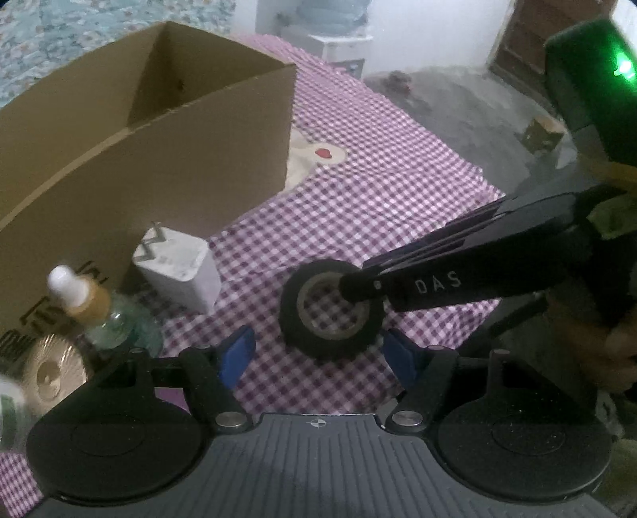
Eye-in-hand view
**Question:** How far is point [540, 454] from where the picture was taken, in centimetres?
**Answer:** 3.9 cm

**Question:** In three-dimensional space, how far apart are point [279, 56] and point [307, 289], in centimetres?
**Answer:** 37.1 cm

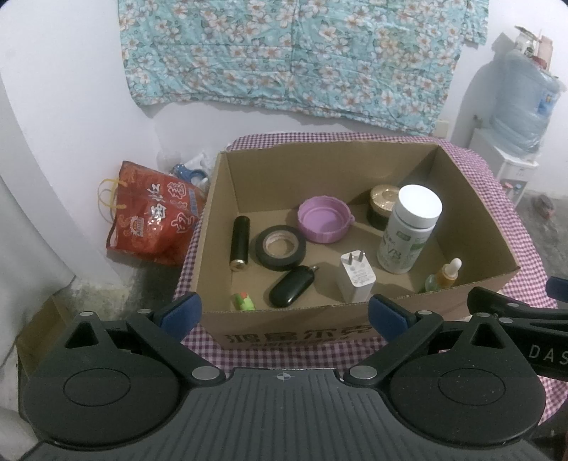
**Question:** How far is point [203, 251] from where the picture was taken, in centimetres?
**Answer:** 21.7 cm

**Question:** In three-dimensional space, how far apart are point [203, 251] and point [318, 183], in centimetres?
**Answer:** 19.5 cm

